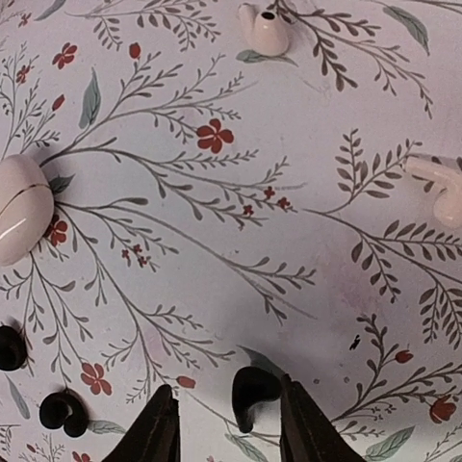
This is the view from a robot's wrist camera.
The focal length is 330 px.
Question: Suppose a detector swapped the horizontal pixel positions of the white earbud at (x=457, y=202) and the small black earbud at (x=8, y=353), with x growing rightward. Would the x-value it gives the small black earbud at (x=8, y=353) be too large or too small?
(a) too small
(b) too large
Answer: b

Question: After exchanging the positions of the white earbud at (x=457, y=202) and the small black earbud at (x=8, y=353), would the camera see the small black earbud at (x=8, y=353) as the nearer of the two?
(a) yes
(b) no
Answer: a

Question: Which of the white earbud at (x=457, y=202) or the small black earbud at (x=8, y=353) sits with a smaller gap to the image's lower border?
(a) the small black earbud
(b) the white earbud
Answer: a

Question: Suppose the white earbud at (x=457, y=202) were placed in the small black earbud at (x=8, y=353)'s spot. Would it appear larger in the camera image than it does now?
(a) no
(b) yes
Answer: a

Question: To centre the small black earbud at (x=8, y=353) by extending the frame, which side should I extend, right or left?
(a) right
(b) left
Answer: b

